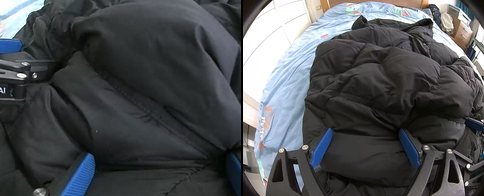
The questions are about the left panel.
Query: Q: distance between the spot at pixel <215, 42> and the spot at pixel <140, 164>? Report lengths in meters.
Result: About 0.082 m.
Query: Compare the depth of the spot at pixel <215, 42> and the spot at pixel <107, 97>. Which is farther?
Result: The spot at pixel <107, 97>.
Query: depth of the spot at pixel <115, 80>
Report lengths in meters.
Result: About 0.114 m.
